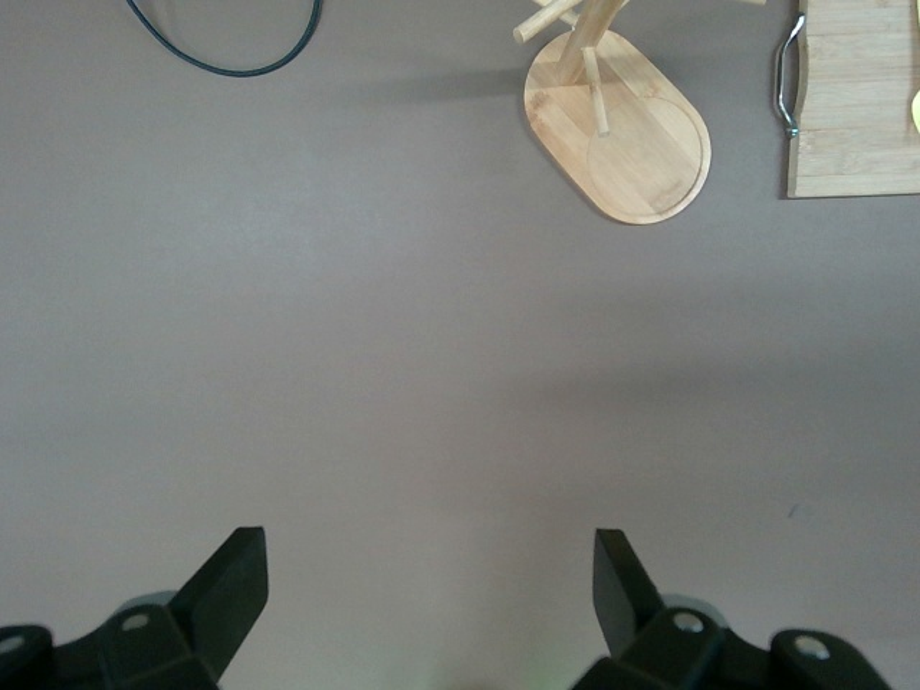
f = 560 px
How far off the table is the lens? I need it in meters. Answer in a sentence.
The camera is 0.617 m above the table.
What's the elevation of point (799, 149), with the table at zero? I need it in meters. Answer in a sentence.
Measured up from the table, point (799, 149) is at 0.016 m.
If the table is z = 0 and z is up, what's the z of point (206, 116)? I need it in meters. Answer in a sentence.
Relative to the table, the height of point (206, 116) is 0.000 m.
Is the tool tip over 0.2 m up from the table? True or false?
True.
